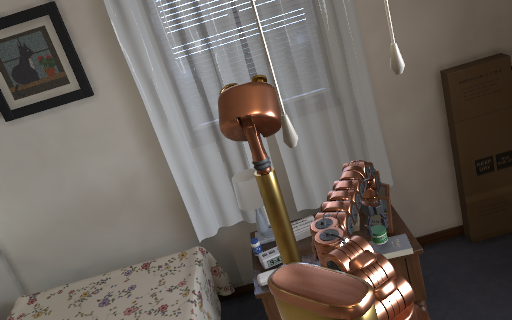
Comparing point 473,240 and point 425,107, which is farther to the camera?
point 473,240

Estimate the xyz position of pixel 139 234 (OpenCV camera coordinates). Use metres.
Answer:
(-0.666, 0.426, 2.762)

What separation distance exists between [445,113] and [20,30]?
219.9cm

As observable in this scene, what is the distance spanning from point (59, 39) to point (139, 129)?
578 mm

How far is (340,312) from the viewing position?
0.974m

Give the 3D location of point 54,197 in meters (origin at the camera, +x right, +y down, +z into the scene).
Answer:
(-1.106, 0.206, 2.653)

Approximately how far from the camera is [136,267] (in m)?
2.462

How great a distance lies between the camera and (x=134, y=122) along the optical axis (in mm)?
2525

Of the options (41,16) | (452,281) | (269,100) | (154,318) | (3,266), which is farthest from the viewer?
(3,266)

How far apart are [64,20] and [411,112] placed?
5.971ft

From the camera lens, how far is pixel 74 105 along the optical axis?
247.7 cm

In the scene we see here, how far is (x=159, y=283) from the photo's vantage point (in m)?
2.275

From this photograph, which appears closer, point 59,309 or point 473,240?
point 59,309

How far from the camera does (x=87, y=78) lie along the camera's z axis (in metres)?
2.426

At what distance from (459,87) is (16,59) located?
2.206 meters

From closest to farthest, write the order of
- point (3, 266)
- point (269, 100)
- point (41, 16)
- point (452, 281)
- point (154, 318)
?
1. point (269, 100)
2. point (154, 318)
3. point (41, 16)
4. point (452, 281)
5. point (3, 266)

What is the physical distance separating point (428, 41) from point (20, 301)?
2.474 metres

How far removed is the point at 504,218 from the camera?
2.723 m

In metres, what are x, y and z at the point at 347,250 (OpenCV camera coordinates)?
(0.244, 0.242, 1.290)

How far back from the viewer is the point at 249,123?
1.128 meters

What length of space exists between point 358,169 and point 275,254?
629 mm

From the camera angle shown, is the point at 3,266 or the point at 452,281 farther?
the point at 3,266

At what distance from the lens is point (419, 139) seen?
2.641 m
